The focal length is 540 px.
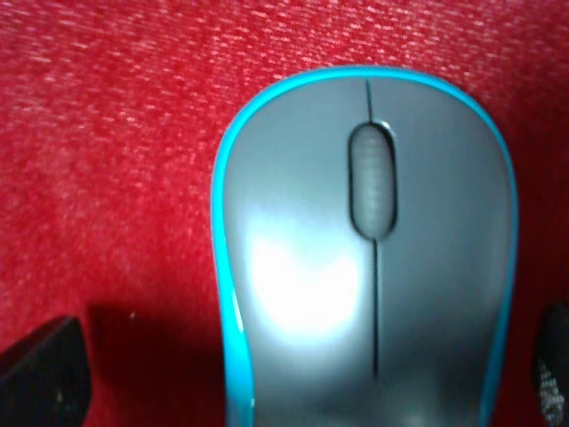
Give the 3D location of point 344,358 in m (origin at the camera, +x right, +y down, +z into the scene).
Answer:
(0.009, 0.024, 0.093)

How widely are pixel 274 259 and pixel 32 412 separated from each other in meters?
0.05

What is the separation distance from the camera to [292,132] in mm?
98

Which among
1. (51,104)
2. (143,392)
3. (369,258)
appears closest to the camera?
(369,258)

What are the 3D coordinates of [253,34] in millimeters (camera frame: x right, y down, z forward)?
(-7, -38, 112)

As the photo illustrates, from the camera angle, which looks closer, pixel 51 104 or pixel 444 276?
pixel 444 276

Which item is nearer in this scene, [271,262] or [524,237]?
[271,262]

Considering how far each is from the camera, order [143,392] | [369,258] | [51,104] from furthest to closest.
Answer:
[143,392]
[51,104]
[369,258]

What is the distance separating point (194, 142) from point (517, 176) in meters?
0.07

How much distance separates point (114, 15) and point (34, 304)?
0.224 ft

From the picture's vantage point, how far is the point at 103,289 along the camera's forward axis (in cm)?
12.7

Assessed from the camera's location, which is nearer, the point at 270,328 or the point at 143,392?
the point at 270,328

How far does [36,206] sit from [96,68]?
0.110ft

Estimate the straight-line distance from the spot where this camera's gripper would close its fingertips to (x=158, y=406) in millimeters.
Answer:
42

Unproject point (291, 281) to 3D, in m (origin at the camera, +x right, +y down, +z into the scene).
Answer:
(0.000, 0.011, 0.094)

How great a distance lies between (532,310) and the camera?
0.13 meters

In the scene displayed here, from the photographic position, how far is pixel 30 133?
0.12 m

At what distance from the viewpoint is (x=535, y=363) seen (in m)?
0.12

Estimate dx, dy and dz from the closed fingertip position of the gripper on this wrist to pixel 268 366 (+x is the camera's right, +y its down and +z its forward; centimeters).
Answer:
(-0.7, -0.4, -2.9)

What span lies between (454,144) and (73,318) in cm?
8.3

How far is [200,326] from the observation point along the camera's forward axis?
0.13m

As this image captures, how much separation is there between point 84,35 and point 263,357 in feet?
0.24

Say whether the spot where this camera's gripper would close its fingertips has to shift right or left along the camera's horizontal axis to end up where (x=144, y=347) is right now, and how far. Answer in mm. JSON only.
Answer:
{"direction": "left", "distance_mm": 39}

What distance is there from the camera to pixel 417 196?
0.10 metres

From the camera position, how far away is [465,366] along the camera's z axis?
0.10 m

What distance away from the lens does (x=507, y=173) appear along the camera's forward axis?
101 mm
